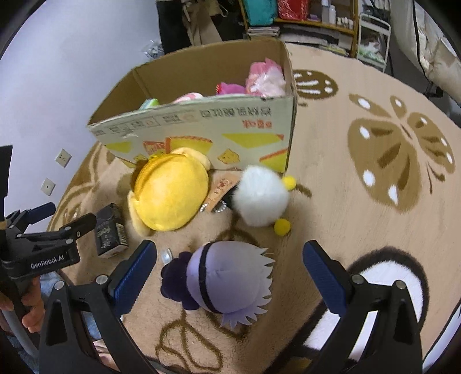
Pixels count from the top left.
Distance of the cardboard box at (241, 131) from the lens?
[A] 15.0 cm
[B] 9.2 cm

A

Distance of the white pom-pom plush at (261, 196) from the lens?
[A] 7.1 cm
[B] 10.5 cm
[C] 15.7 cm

C

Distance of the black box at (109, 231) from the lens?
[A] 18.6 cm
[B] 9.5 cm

A

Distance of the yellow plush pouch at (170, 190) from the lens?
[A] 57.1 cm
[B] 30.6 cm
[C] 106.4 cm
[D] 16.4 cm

D

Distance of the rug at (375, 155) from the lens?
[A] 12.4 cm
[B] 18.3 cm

B

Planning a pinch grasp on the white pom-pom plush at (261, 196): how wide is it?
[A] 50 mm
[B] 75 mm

A

